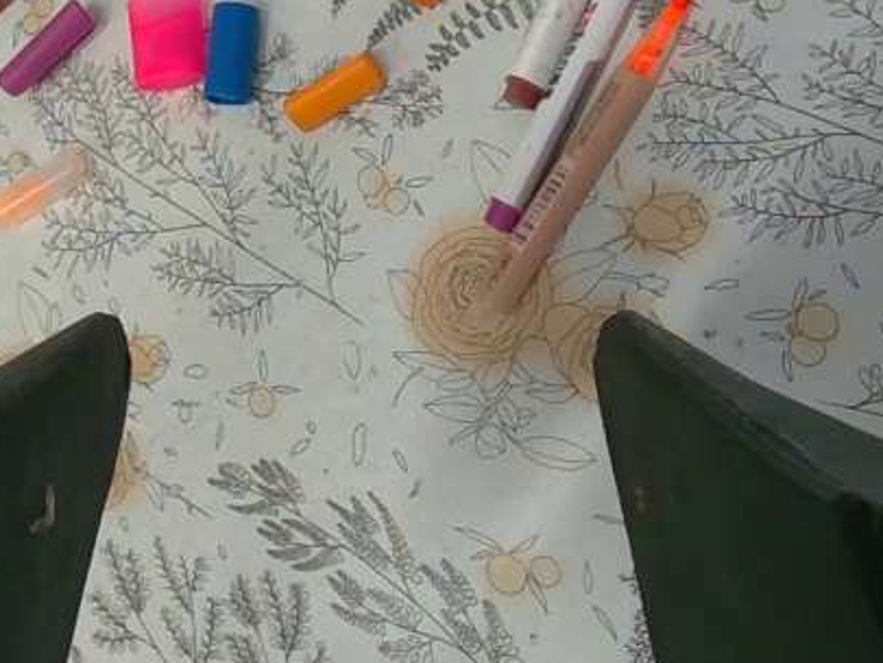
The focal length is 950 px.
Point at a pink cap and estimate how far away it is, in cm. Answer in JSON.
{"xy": [166, 9], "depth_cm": 30.8}
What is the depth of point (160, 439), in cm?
30.8
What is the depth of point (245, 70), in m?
0.301
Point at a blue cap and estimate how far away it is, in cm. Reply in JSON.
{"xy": [236, 16], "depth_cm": 30.0}
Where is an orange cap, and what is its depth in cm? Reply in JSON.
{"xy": [352, 81], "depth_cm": 28.6}
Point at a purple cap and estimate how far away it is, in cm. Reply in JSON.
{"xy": [68, 27], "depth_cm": 32.8}
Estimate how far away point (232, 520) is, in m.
0.295
